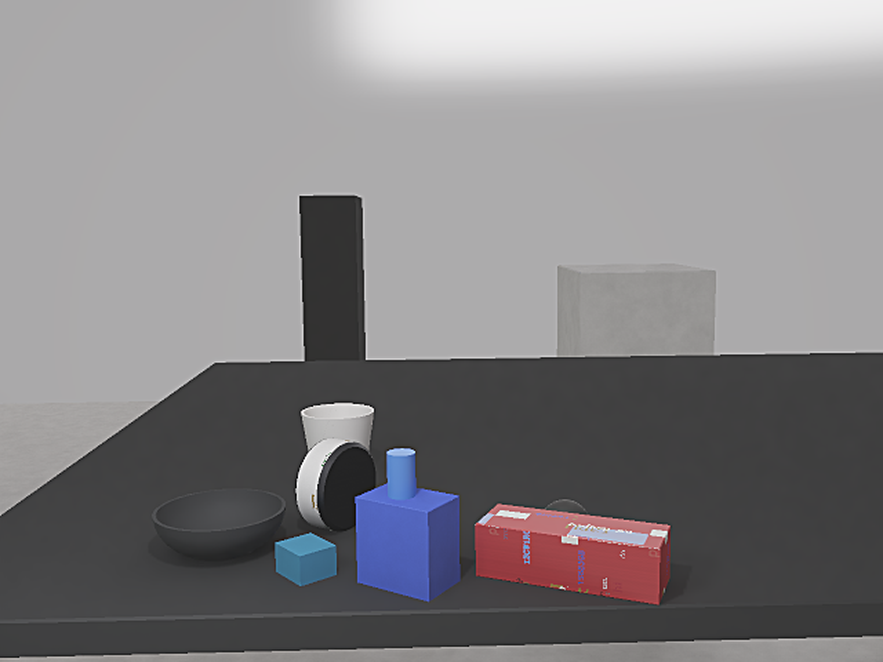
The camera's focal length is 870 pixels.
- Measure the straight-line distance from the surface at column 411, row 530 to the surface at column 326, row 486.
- 6 inches
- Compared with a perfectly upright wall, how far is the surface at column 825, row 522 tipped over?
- 90°
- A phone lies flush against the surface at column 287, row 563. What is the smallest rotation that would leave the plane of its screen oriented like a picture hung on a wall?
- 0°
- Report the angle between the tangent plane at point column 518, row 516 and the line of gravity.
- 90°
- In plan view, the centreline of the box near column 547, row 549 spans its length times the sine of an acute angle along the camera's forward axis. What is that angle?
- 23°
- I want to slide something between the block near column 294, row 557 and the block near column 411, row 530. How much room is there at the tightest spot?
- 1 inch
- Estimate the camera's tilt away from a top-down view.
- 83°
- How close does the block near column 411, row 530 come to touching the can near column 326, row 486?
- 3 inches
